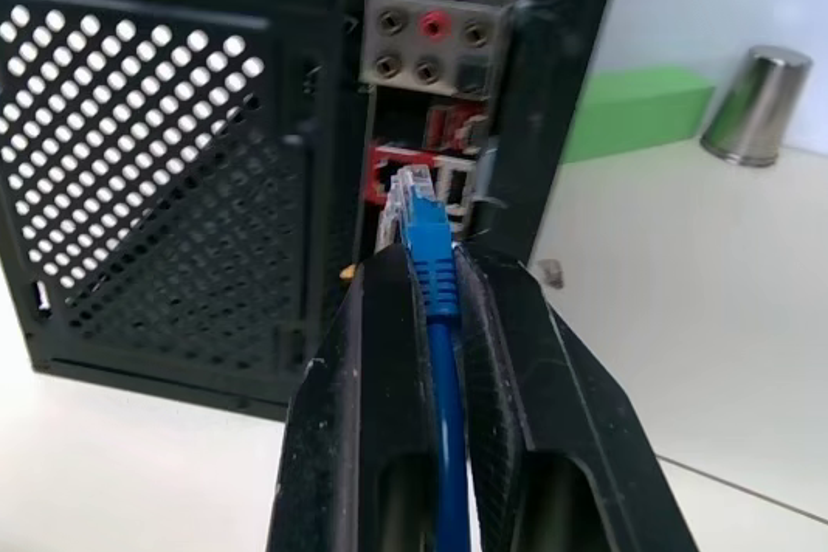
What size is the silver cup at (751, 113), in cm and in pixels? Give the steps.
True span ≈ 9.1 cm
Endpoints: (733, 161), (778, 47)
Span in the image = √((778 − 733)² + (161 − 47)²) = 123 px
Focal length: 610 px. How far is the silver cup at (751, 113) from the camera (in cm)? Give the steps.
Depth = focal length × true span / span in the image = 610 × 9.1 / 123 = 45.1 cm
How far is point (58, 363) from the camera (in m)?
0.256
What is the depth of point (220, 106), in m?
0.176
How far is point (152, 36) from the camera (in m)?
0.167
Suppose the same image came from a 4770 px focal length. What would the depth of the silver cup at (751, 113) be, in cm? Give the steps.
Depth = focal length × true span / span in the image = 4770 × 9.1 / 123 = 352.9 cm
